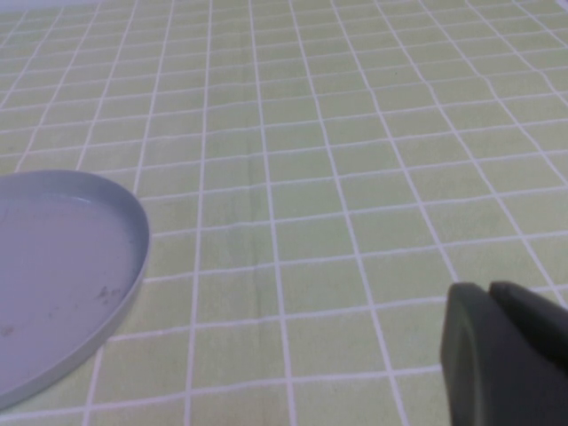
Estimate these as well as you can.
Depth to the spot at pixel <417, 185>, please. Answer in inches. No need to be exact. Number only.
15
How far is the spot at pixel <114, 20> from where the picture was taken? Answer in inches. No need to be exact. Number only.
25
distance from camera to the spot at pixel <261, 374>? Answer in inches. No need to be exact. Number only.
11
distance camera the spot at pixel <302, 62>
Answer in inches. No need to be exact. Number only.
21
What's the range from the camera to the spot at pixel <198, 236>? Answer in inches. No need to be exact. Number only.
14
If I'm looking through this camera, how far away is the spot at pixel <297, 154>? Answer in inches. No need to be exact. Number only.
16
